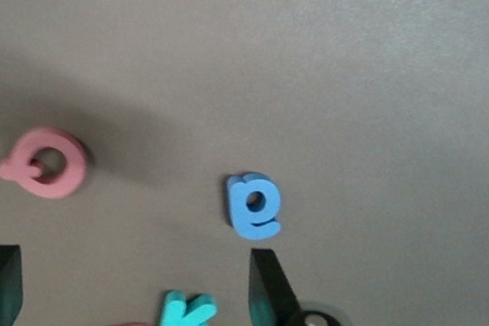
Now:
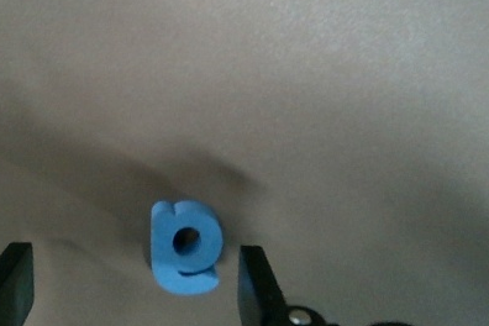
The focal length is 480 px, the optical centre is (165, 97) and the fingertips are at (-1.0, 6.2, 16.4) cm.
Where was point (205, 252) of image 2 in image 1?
[269, 208]
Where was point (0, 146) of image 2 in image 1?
[119, 152]
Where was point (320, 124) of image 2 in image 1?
[339, 108]
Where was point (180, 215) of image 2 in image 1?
[249, 183]
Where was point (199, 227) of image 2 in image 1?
[263, 190]
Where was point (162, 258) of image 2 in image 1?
[239, 216]
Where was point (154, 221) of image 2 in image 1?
[231, 189]
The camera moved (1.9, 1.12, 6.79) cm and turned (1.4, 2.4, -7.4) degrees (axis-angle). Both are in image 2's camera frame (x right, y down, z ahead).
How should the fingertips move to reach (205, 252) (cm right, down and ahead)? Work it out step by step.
Same point in image 1: (269, 208)
Lens distortion: small
Corrected for the turn = (269, 208) rotated by (-1.4, -2.4, 7.4) degrees = (233, 231)
Parallax in x = 233 - 205 = 28 px
Pixels from centre = 233 - 165 = 68 px
Depth = (focal length * move right - pixels from centre * move ahead) / parallax = (480 * 1.9 - 68 * 6.79) / 28 = (912 - 461.72) / 28 = 450.28 / 28 = 16.1 cm
Right of the camera = (x - centre x) * depth / focal length = (205 - 165) * 16.1 / 480 = 1.3 cm
Down from the camera = (y - centre y) * depth / focal length = (252 - 97) * 16.1 / 480 = 5.2 cm
From the fingertips = (right, down, depth) - fingertips = (1.3, 5.2, 16.1) - (-1.0, 6.2, 16.4) = (2.3, -1.0, -0.3) cm
If I closed now, would that point be between the fingertips? maybe
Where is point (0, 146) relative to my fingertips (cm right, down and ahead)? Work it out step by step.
Same point in image 1: (119, 152)
Lens distortion: small
Corrected for the turn = (119, 152) rotated by (-1.4, -2.4, 7.4) degrees = (91, 156)
Parallax in x = 91 - 0 = 91 px
Pixels from centre = 91 - 165 = -74 px
Depth = (focal length * move right - pixels from centre * move ahead) / parallax = (480 * 1.9 - (-74) * 6.79) / 91 = (912 - (-502.46)) / 91 = 1414.46 / 91 = 15.5 cm
Right of the camera = (x - centre x) * depth / focal length = (0 - 165) * 15.5 / 480 = -5.3 cm
Down from the camera = (y - centre y) * depth / focal length = (146 - 97) * 15.5 / 480 = 1.6 cm
From the fingertips = (right, down, depth) - fingertips = (-5.3, 1.6, 15.5) - (-1.0, 6.2, 16.4) = (-4.3, -4.6, -0.9) cm
If I closed now, would that point be between the fingertips? no
